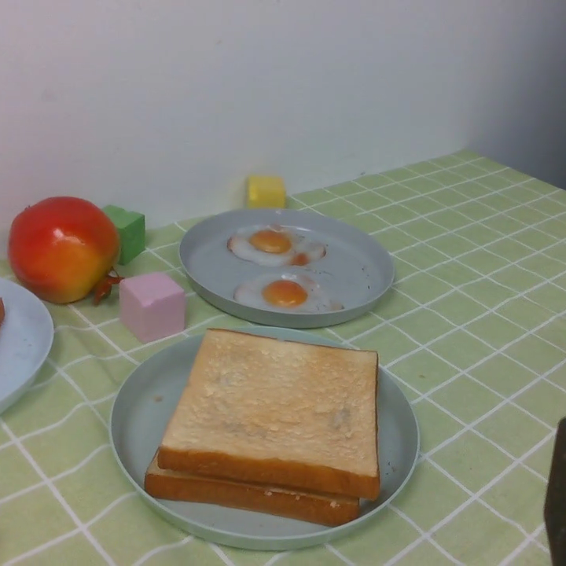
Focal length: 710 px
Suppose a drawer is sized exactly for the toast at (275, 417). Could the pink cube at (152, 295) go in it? yes
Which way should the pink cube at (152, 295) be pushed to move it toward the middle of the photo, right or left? right
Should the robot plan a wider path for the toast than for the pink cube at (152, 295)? yes
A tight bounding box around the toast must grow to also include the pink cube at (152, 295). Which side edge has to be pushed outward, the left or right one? left
